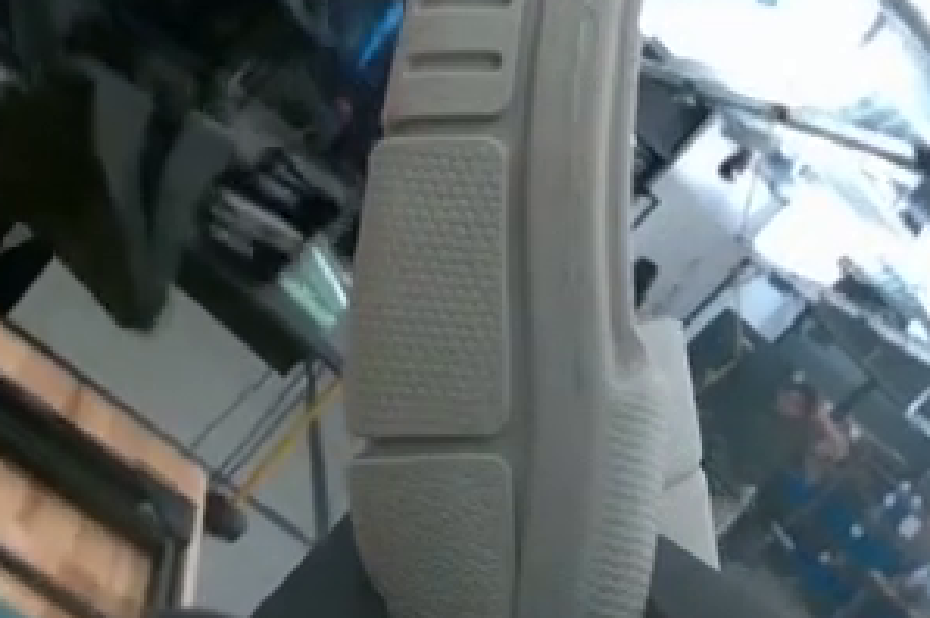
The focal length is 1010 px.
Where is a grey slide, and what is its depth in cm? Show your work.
Position in the image: (479, 266)
Edge pixels: (357, 358), (650, 358)
Size in the image = 650 − 357 = 293 px
Real size ≈ 2.4 cm
Distance = focal length × real size ÷ size in the image = 1010 × 2.4 ÷ 293 = 8.3 cm
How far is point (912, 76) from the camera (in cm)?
468.5
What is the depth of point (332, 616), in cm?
7.7
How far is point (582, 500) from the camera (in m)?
0.080
